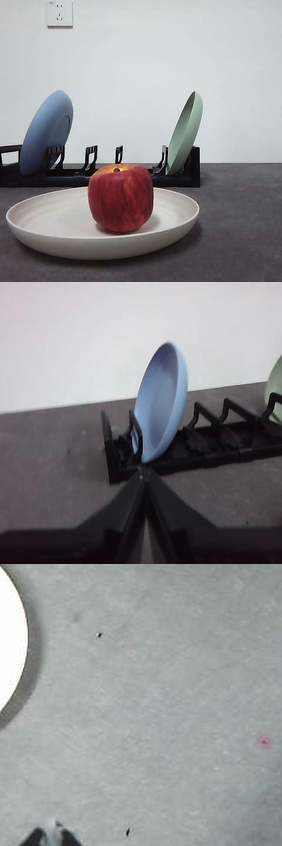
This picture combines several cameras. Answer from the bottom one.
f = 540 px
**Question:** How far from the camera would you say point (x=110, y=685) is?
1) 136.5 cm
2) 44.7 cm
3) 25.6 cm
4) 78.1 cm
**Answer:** 2

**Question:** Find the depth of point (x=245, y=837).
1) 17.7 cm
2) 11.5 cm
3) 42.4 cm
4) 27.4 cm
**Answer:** 3

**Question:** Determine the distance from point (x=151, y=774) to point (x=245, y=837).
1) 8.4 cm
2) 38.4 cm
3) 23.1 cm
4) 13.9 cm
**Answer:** 1

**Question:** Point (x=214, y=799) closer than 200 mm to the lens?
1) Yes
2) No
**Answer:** 2

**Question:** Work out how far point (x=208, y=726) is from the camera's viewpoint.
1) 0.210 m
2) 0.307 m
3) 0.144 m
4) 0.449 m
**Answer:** 4

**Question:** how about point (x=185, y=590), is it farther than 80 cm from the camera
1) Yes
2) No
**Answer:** 2

